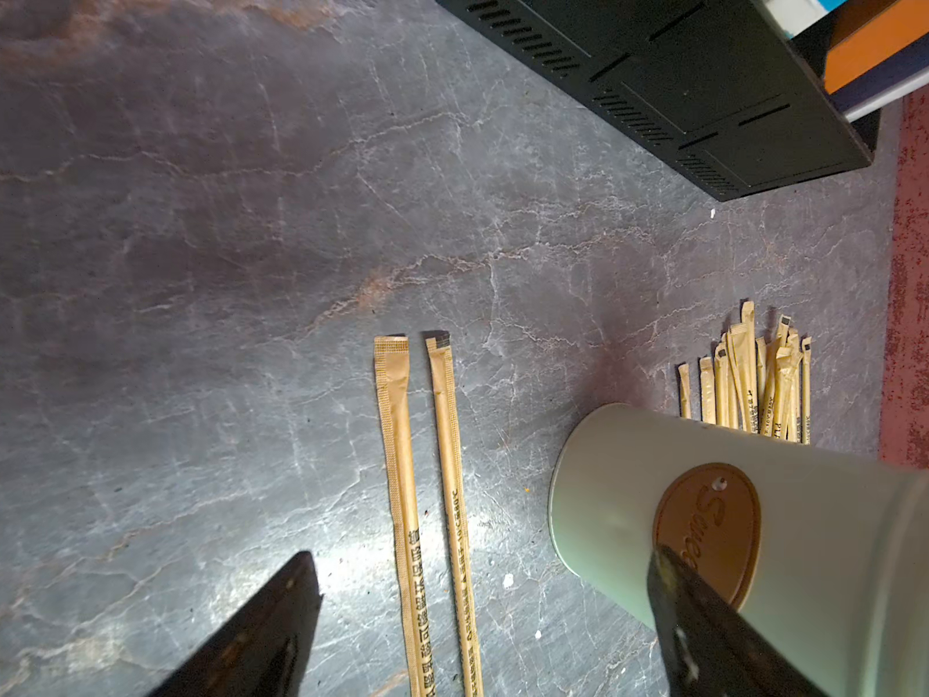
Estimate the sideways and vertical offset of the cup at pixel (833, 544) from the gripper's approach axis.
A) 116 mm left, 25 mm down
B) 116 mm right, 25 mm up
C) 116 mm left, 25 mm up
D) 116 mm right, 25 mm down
D
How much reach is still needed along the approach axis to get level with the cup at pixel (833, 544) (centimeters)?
2.5 cm
